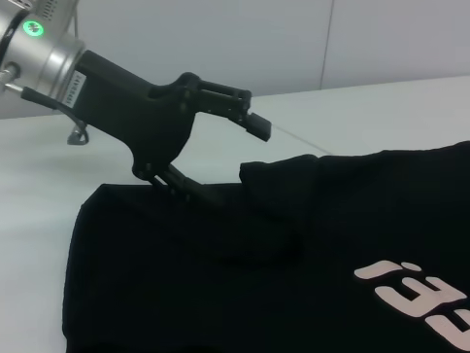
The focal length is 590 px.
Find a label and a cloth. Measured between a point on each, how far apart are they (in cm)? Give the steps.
Label: pixel (75, 87), depth ≈ 43.8 cm
Cloth: pixel (292, 303), depth ≈ 37.2 cm
Gap in the image plane ≈ 20.9 cm
Depth gap = 43.8 − 37.2 = 6.6 cm
Total distance = √(gap in the image plane² + depth gap²) = √(20.9² + 6.6²) = 21.9 cm
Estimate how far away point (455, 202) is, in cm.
51.2
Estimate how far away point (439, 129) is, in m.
0.720
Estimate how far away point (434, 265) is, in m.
0.419
